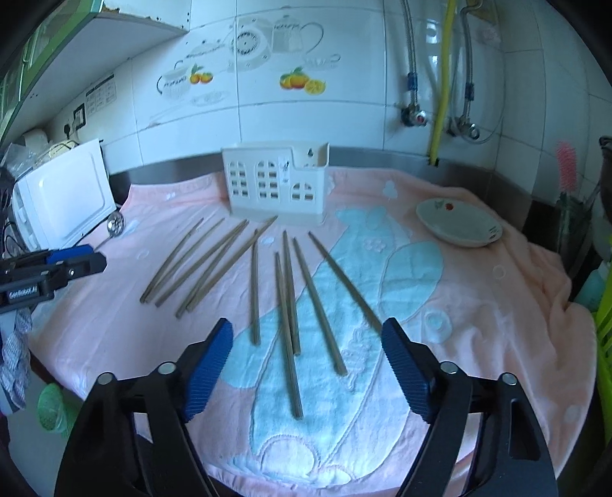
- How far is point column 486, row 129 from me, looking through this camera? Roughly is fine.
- The depth is 39 cm.
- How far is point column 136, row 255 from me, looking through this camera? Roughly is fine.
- The depth is 36 cm.
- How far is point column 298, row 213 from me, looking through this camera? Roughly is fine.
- The depth is 41 cm.
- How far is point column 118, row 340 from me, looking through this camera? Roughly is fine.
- The depth is 21 cm.
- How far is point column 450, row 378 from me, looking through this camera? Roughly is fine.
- The depth is 6 cm.
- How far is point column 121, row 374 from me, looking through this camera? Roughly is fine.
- The depth is 18 cm.
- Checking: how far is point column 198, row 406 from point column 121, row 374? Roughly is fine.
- Estimated: 21 cm.
